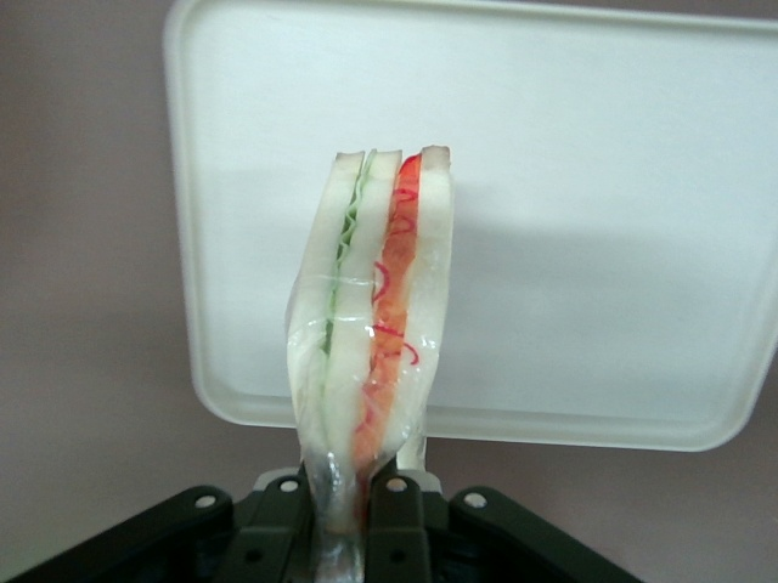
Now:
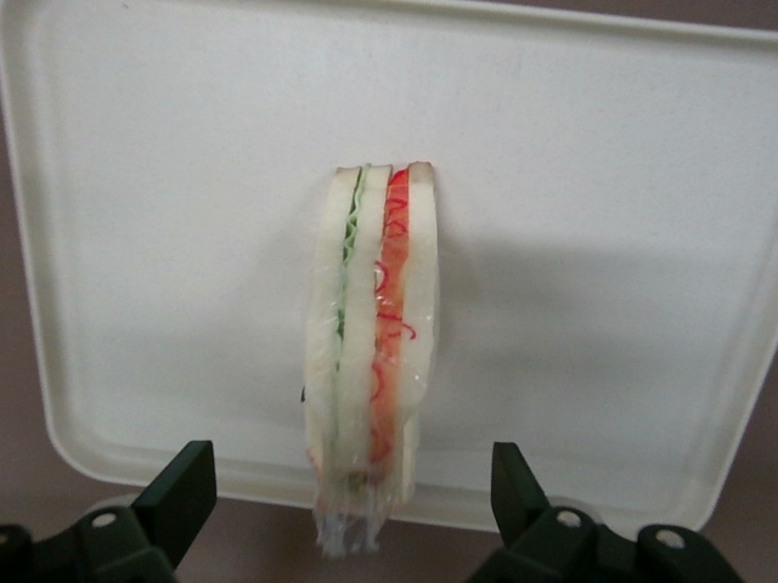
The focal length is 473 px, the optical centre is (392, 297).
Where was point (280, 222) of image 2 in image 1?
hidden
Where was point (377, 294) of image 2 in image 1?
moved
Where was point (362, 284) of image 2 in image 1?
moved
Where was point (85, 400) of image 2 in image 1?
[225, 357]
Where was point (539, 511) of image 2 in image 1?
on the gripper
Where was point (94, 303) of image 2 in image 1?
[236, 272]
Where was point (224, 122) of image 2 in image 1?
[355, 111]
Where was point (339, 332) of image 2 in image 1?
moved
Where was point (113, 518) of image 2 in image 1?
on the gripper
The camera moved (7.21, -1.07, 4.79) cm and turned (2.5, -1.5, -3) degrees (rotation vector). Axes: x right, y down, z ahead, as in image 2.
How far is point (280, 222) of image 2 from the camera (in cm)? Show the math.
In image 1: hidden, so can't triangulate
Depth by eye: about 23.7 cm
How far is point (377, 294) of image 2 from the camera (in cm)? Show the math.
In image 1: it moved, so can't triangulate
Depth by eye: about 17.7 cm
